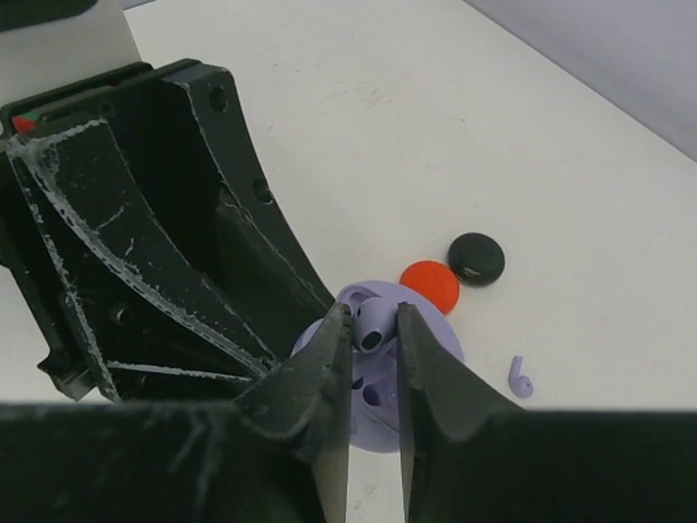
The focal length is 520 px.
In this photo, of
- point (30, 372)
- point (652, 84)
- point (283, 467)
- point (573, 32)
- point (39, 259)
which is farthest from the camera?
point (573, 32)

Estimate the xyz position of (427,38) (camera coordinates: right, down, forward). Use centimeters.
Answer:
(9.7, -27.1, 62.0)

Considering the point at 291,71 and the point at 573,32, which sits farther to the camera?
the point at 573,32

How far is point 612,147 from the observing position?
1.792 feet

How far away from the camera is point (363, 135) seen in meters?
0.518

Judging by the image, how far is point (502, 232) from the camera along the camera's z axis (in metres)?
0.469

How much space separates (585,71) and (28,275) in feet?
2.097

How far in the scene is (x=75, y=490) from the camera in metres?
0.032

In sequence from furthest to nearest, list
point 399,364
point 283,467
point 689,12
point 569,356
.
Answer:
point 689,12 > point 569,356 > point 399,364 > point 283,467

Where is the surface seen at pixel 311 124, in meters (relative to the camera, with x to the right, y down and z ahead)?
(-0.036, -0.136, 0.519)

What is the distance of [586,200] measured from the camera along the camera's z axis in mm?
500

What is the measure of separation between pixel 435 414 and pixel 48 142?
0.110 metres

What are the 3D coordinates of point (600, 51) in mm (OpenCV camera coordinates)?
(296, -247, 586)

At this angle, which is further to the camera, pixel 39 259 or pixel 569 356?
pixel 569 356

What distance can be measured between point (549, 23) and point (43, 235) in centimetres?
64.6

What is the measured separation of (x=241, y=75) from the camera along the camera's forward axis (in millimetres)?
550

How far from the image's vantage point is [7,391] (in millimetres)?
357

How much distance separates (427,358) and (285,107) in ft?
1.539

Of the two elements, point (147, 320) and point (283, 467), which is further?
point (147, 320)

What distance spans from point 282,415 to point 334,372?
2.2 centimetres

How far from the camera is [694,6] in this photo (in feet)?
1.603

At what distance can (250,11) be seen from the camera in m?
0.612

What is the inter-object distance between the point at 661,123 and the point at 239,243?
22.86 inches
